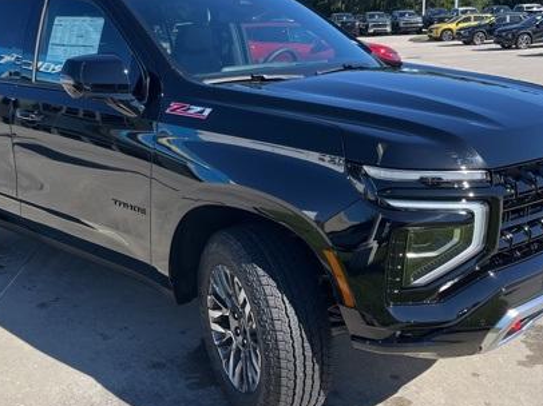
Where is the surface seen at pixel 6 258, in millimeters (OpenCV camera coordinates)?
(-2068, 433, 5392)

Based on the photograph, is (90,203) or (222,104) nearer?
(222,104)

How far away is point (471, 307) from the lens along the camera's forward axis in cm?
254

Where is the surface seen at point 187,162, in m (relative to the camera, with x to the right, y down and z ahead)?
(-0.36, -0.18, 3.02)

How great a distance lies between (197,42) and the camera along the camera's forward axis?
347 centimetres

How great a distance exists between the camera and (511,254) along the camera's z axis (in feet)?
8.80

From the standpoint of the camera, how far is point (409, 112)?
8.93 ft

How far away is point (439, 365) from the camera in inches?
145

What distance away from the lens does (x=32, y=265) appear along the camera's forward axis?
17.2 ft

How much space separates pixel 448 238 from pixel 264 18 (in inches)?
78.6

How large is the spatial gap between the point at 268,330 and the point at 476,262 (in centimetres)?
84

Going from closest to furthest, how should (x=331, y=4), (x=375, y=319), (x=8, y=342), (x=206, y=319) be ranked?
(x=375, y=319) < (x=206, y=319) < (x=8, y=342) < (x=331, y=4)

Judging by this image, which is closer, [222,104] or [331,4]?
[222,104]

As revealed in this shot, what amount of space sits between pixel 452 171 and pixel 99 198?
1871 millimetres

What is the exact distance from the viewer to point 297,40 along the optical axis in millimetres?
3936

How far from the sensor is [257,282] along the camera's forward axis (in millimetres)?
2790

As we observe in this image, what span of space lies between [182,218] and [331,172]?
85 centimetres

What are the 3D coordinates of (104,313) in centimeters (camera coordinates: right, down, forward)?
(-104, 69, 436)

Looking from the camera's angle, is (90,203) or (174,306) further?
(174,306)

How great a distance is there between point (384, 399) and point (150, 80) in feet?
6.11

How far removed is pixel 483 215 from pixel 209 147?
113cm

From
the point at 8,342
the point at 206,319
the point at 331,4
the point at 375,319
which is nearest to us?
the point at 375,319

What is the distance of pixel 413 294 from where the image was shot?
2523mm
